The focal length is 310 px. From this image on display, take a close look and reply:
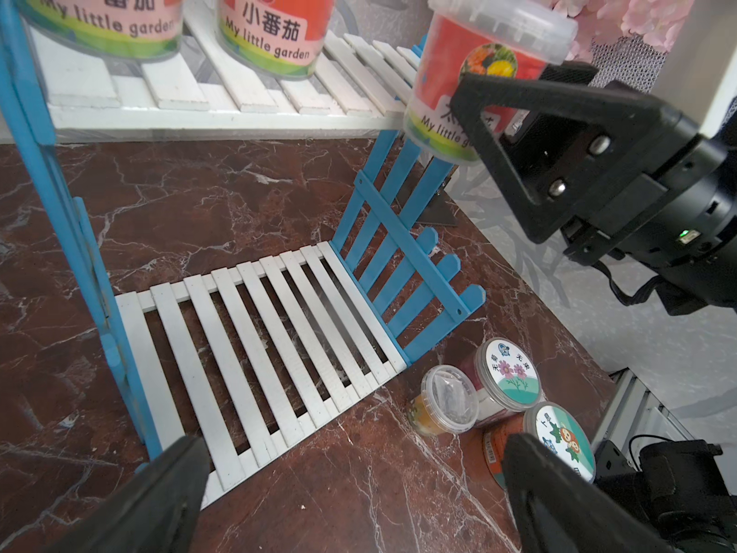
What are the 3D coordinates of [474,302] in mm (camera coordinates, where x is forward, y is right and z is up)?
(318, 106, -24)

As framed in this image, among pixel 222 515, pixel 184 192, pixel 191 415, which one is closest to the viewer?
pixel 222 515

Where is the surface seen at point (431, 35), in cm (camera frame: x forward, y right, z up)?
(15.1, 3.0, 10.9)

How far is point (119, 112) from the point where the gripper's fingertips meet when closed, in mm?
138

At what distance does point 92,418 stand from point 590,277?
31.88 inches

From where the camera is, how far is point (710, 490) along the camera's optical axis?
322 millimetres

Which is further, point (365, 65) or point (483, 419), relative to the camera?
point (483, 419)

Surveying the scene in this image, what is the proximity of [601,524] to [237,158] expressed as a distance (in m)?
0.593

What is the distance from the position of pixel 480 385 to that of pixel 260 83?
14.69 inches

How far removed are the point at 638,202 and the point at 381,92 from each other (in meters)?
0.153

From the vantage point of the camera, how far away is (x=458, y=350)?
19.28 inches

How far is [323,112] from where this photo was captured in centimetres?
16.4

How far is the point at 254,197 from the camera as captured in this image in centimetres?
49.4

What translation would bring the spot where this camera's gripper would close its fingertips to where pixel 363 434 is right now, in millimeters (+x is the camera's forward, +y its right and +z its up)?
(260, -2, -119)

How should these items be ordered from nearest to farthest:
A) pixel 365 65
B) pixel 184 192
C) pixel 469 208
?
pixel 365 65, pixel 184 192, pixel 469 208

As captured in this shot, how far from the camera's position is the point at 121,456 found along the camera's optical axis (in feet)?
0.844

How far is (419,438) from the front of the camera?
1.253ft

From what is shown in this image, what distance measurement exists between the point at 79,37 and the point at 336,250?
1.220ft

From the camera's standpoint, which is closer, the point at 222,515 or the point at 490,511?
the point at 222,515

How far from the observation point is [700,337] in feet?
1.852

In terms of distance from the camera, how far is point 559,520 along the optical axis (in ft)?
0.239

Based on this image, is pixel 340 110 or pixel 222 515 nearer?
pixel 340 110

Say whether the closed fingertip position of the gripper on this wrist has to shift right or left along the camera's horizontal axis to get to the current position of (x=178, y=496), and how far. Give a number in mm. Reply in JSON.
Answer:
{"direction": "left", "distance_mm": 46}

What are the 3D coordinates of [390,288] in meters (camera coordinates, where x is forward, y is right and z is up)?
(0.409, 0.028, -0.015)

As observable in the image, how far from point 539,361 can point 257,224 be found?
1.705 feet

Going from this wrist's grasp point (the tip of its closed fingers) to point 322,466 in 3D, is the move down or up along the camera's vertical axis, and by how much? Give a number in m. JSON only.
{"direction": "down", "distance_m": 0.133}

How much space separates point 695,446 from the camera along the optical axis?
34.8 centimetres
